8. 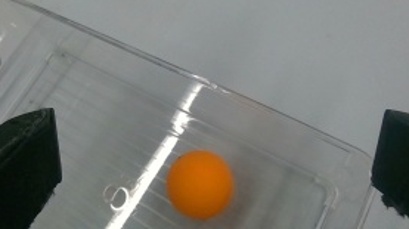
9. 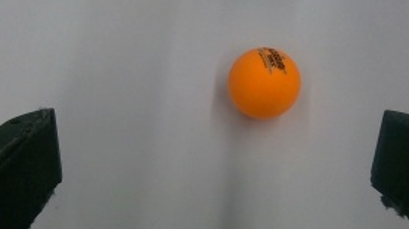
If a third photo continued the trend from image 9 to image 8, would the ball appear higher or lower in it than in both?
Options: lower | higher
lower

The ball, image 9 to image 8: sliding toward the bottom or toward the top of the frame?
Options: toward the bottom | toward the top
toward the bottom

